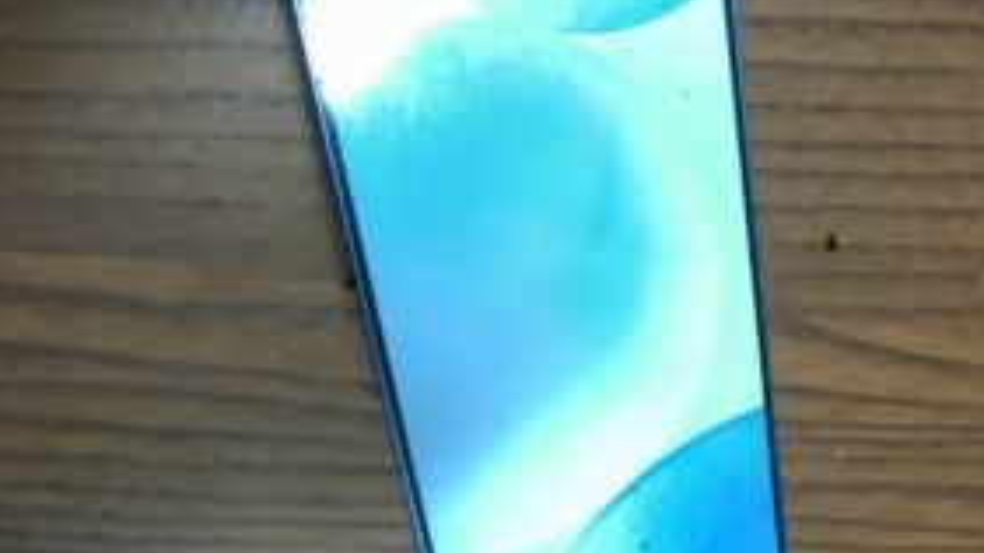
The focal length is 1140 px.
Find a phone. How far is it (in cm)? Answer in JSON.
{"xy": [509, 22], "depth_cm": 19.1}
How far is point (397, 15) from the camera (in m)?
0.184
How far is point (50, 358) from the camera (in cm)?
18.7
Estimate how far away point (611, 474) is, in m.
0.225
